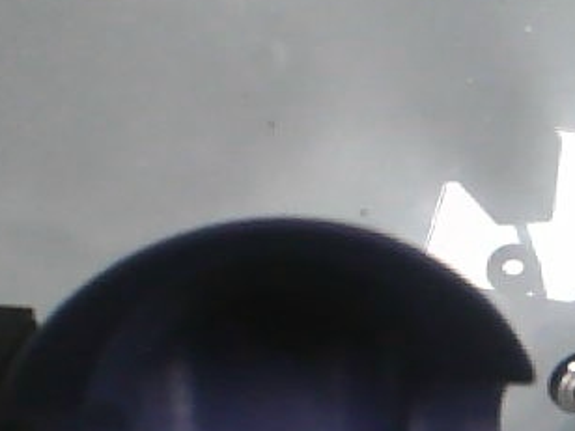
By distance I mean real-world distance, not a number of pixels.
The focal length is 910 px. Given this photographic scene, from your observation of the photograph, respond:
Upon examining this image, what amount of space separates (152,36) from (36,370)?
0.062m

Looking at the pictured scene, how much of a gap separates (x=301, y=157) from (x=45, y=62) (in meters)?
0.042

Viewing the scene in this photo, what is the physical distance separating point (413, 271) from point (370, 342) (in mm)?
14

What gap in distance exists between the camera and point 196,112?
0.476 feet

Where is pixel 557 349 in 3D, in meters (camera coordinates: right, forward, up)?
(0.049, 0.167, -0.025)

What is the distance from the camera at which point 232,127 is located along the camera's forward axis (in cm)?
14.6

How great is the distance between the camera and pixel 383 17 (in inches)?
5.53

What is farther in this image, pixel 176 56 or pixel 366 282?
pixel 176 56

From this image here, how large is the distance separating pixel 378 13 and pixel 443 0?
0.034ft

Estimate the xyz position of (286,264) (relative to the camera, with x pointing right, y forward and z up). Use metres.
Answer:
(0.000, 0.099, -0.005)

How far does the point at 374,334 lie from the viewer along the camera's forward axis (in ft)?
0.346

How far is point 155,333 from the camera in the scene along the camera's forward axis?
0.102 m

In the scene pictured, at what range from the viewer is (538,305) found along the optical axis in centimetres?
16.3

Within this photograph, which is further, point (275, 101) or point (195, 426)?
point (275, 101)

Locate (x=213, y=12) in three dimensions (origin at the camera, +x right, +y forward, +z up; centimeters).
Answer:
(-1.1, 13.9, 3.1)

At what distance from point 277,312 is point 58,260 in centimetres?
6.1

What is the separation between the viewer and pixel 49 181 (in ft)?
0.487

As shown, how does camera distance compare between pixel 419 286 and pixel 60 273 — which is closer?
pixel 419 286

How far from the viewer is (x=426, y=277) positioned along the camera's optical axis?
0.316 feet

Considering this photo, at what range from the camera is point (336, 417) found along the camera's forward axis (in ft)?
0.362
